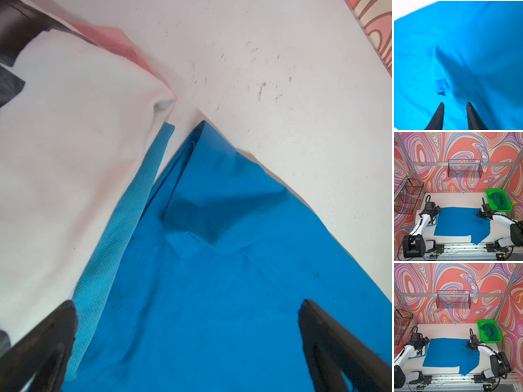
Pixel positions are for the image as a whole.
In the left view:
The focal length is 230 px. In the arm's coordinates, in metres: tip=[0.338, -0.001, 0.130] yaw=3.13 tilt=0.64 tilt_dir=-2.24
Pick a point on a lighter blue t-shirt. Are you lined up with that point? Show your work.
Lighter blue t-shirt: at (113, 239)
Going straight down, the gripper lands at: (129, 251)
Gap right in the picture ~ -0.017 m
Gap up in the picture ~ 0.017 m
Picture right, in the arm's axes = (cos(yaw), sin(yaw)) = (cos(3.13), sin(3.13)) = (-1.000, 0.012)
Picture up, in the arm's axes = (-sin(yaw), cos(yaw)) = (-0.012, -1.000)
Move = gap right * picture right + gap up * picture up = -0.017 * (-1.000, 0.012) + 0.017 * (-0.012, -1.000) = (0.017, -0.017) m
Goal = tip + move = (0.338, -0.001) + (0.017, -0.017) = (0.355, -0.018) m
Distance to move = sqrt(0.017**2 + (-0.017)**2) = 0.024 m
Lined up (within 0.02 m)? 0.024 >= 0.02, so no
